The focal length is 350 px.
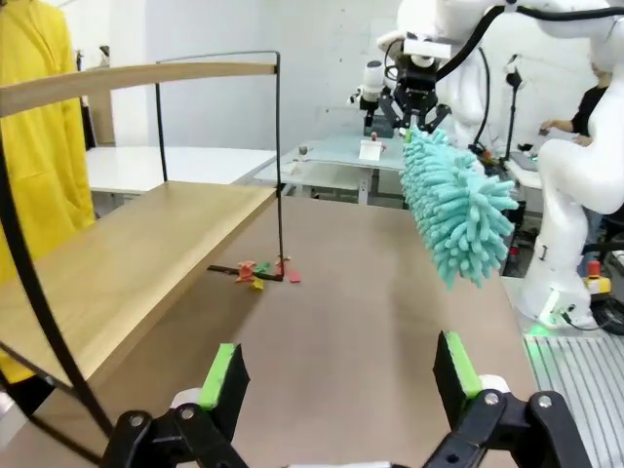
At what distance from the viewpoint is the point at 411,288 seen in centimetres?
57.5

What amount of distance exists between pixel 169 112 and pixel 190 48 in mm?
471

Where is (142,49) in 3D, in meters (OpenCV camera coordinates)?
(-0.900, -1.010, 1.535)

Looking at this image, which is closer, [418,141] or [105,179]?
[418,141]

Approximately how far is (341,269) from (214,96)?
6.994 ft

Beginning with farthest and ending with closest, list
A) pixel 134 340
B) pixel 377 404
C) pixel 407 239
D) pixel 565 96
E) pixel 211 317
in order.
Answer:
pixel 565 96
pixel 407 239
pixel 211 317
pixel 377 404
pixel 134 340

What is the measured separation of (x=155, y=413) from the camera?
0.337 m

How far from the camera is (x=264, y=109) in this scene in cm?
323.0

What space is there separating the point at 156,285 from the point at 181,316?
0.230m

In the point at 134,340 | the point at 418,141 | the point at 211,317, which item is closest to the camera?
the point at 134,340

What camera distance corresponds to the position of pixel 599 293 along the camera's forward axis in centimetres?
67.7

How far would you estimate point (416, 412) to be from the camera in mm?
353

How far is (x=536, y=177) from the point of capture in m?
1.622

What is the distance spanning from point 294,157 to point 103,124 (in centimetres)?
130.0

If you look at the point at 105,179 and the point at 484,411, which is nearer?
the point at 484,411

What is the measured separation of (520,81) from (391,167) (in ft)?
3.492

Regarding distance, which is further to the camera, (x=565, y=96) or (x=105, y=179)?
(x=565, y=96)

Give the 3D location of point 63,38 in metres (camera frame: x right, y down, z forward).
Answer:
(-0.488, -0.394, 0.486)

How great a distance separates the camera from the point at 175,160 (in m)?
1.341

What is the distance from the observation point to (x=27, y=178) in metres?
0.434

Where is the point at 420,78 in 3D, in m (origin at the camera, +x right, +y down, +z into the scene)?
(0.186, -0.276, 0.545)

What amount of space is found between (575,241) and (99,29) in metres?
3.067

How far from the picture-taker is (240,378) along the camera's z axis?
5.14 inches
